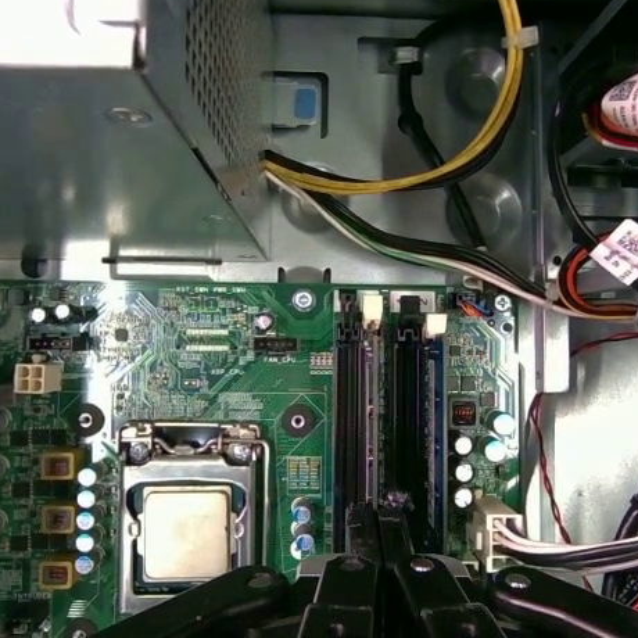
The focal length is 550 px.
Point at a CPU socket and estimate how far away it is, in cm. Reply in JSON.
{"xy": [194, 519], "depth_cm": 18.9}
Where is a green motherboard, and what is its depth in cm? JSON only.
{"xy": [68, 408], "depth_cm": 19.4}
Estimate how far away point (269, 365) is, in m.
0.198
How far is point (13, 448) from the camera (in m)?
0.193
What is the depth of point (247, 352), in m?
0.198
